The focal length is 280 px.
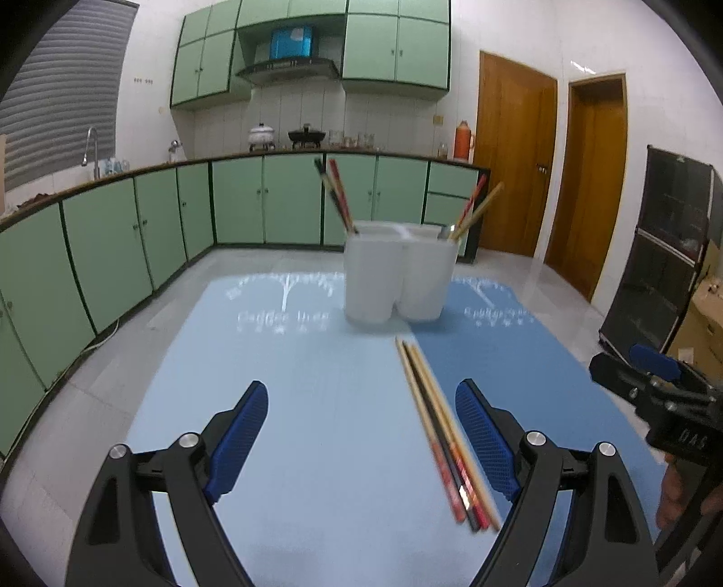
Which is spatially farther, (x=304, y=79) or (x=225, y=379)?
(x=304, y=79)

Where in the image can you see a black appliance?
(669, 253)

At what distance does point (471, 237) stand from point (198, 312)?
2.016m

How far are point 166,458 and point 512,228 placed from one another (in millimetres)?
2978

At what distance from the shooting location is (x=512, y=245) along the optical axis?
2.524 meters

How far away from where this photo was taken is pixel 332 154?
172.3 centimetres

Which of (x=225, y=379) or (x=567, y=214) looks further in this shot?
(x=567, y=214)

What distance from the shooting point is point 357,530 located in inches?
5.91

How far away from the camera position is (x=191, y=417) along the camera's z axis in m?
0.217

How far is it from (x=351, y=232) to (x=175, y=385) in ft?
0.887

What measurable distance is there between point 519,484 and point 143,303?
185.4 centimetres

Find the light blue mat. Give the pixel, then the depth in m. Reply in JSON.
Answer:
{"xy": [289, 407], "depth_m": 0.249}

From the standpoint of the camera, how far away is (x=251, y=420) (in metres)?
0.092

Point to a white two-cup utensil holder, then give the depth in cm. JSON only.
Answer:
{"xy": [400, 271], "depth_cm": 35.5}

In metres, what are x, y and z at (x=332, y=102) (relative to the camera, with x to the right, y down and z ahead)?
(-0.252, -1.796, 1.933)

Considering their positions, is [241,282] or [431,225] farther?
[431,225]

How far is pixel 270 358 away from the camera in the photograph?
0.305 m

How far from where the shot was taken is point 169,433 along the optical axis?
195 mm

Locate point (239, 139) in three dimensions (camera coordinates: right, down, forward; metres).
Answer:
(-1.156, -1.594, 2.091)

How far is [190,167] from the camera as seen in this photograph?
1.519 metres
